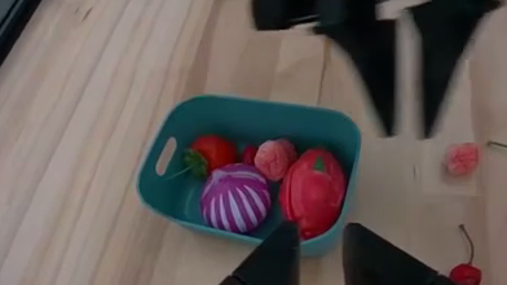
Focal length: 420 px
Prompt: Which vertical rule-of-thirds line is the pink raspberry nearer to: left or right?
Response: Right

Prompt: Suppose someone nudged the purple striped ball farther from the gripper. In the camera's view, would it shift left or right?
Response: Left

Prompt: Assuming x increases rightward, does the pink raspberry have a smaller x-coordinate than the image's centre pixel?
Response: No

